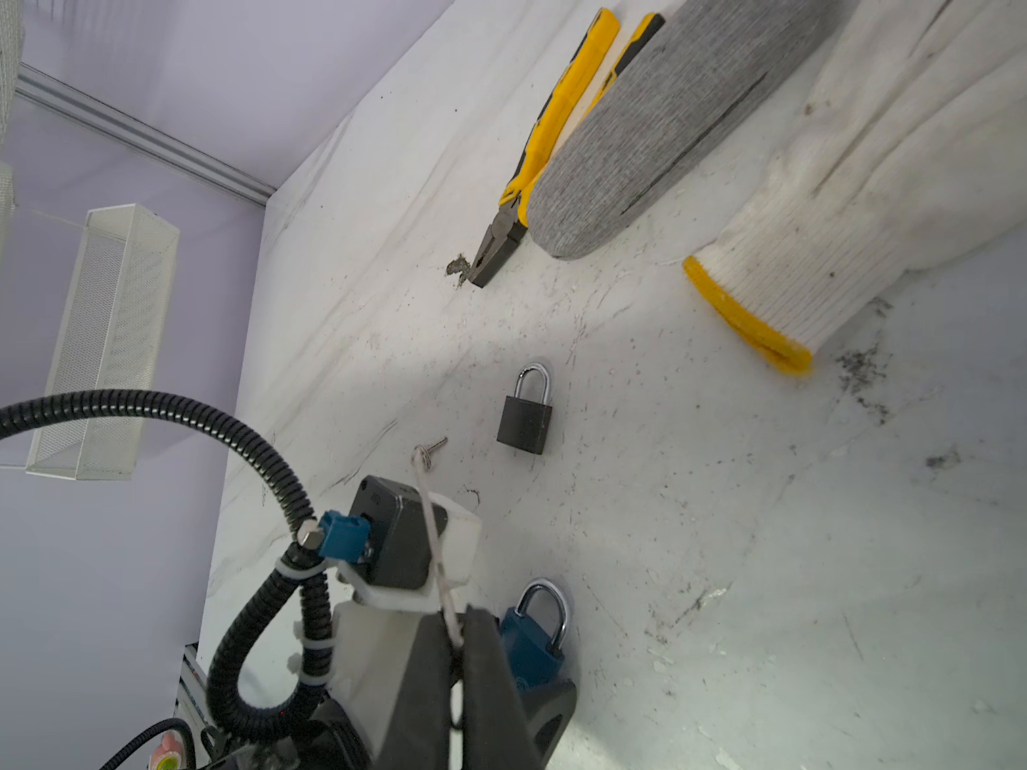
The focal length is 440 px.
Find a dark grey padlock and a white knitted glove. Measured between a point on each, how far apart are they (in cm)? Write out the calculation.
Dark grey padlock: at (527, 417), depth ≈ 26.6 cm
White knitted glove: at (943, 133), depth ≈ 15.2 cm
Offset across the image ≈ 16.0 cm
Depth offset = 26.6 - 15.2 = 11.4 cm
Distance = sqrt(offset across the image^2 + depth offset^2) = sqrt(16.0^2 + 11.4^2) = 19.6 cm
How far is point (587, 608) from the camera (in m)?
0.229
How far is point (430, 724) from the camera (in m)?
0.064
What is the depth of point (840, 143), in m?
0.175
